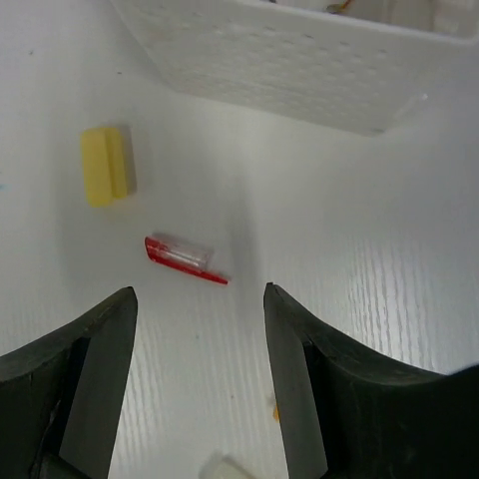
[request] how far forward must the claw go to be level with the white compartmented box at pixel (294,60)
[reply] 0.063 meters along the approach axis.
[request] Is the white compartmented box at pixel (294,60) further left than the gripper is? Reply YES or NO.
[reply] NO
